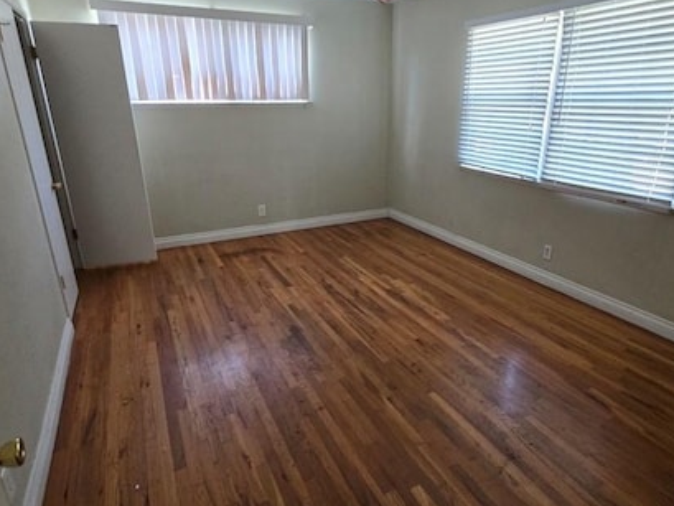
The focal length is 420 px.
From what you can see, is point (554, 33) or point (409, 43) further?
point (409, 43)

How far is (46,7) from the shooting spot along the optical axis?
337 cm

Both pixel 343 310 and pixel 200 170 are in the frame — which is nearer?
pixel 343 310

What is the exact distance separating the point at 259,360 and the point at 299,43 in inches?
128

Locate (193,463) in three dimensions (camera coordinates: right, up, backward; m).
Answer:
(-0.58, -0.86, -1.75)

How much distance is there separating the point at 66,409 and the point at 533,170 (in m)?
3.38

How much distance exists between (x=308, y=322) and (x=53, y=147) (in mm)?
2403

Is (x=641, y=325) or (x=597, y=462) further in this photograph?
(x=641, y=325)

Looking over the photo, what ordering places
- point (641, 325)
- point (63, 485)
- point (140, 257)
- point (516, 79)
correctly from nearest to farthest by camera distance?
1. point (63, 485)
2. point (641, 325)
3. point (516, 79)
4. point (140, 257)

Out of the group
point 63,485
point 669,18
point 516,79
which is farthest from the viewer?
point 516,79

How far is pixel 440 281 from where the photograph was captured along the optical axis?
3418mm

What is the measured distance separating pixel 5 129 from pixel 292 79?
111 inches

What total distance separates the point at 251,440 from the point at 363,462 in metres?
0.50

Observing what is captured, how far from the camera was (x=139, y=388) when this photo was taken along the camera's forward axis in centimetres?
222

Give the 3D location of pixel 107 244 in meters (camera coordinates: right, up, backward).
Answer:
(-1.98, 0.07, -3.73)

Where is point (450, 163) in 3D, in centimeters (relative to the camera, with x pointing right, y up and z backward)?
(114, 88, -411)

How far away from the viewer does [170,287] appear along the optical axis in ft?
11.1

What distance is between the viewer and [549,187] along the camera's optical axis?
10.1 feet

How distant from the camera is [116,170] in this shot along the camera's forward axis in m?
3.57

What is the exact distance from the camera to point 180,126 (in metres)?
3.98

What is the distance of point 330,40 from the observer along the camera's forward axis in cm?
437

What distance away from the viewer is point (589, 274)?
9.69ft

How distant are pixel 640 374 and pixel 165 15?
434 centimetres
